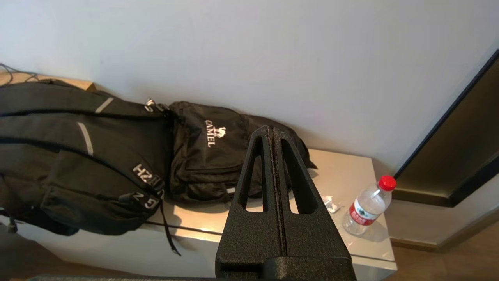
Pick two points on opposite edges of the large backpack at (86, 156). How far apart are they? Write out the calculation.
Physical size ≈ 30.8 cm
Opposite edges: (86, 91), (86, 230)
Apparent size = 230 - 91 = 139 px
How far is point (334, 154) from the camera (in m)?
0.82
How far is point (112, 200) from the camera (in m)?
0.48
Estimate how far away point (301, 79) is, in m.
0.66
